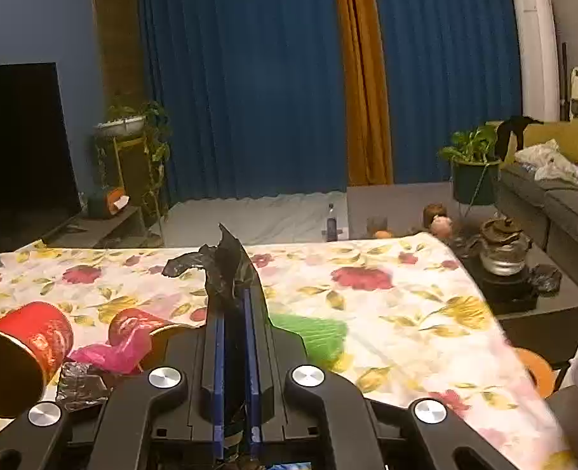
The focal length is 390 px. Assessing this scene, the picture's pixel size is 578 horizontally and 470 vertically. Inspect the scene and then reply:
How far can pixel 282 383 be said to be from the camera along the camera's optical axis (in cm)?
8.4

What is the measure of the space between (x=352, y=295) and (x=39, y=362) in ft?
1.176

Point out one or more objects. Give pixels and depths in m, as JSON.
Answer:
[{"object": "black bag", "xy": [230, 273], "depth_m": 0.123}]

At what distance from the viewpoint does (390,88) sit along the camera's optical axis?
9.748ft

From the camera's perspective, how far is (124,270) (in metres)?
0.572

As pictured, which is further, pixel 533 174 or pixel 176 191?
pixel 176 191

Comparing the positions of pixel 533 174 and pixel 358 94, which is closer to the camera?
pixel 533 174

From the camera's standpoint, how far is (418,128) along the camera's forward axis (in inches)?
120.58

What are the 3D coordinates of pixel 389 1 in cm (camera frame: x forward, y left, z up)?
(270.9, -88.1, 184.8)

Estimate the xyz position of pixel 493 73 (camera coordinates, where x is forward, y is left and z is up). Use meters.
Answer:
(2.810, -1.789, 1.300)

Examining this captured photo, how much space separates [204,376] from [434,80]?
333.4 centimetres

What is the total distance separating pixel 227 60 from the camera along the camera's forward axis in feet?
9.802

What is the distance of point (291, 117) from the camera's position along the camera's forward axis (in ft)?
10.247

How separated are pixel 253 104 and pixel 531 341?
9.079 ft

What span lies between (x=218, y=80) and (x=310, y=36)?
2.792 feet

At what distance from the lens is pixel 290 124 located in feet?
10.325

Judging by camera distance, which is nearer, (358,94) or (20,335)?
(20,335)

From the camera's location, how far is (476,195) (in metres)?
1.257
